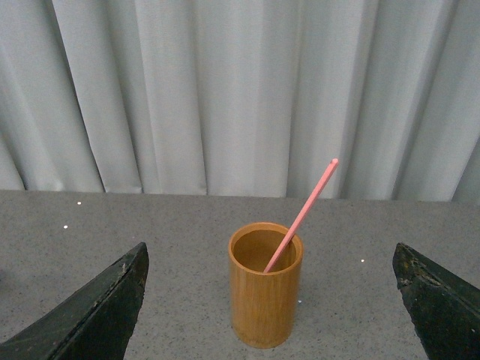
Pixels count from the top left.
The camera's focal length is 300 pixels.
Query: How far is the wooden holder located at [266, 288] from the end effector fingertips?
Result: 0.210 m
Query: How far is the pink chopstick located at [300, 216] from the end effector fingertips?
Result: 0.228 m
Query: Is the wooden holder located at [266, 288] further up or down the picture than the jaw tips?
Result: down
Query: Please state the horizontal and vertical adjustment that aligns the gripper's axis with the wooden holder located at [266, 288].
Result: right by 0.018 m, down by 0.166 m
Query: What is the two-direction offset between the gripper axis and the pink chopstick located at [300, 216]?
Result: right by 0.056 m, down by 0.122 m
